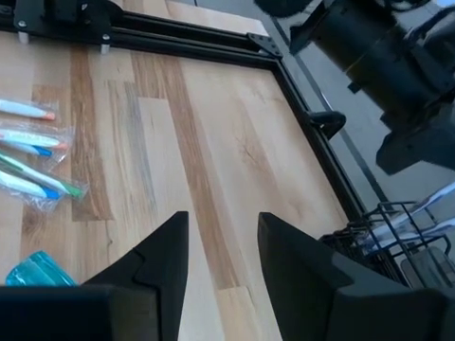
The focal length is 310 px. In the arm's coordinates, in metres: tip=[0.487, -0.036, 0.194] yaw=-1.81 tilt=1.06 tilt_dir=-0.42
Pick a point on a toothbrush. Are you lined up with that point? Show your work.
Toothbrush: at (9, 107)
Going straight down, the gripper lands at: (131, 334)
Gap right in the picture: about -0.167 m
Gap up in the picture: about 0.215 m
Picture right, in the arm's axes = (cos(yaw), sin(yaw)) = (cos(-1.81), sin(-1.81)) = (-0.237, -0.972)
Picture up, in the arm's axes = (-sin(yaw), cos(yaw)) = (0.972, -0.237)
Move = gap right * picture right + gap up * picture up = -0.167 * (-0.237, -0.972) + 0.215 * (0.972, -0.237) = (0.249, 0.111) m
Goal = tip + move = (0.487, -0.036) + (0.249, 0.111) = (0.736, 0.075) m
Length of the move = sqrt(0.249^2 + 0.111^2) = 0.273 m
Lined up (within 0.02 m)? 0.273 >= 0.02, so no
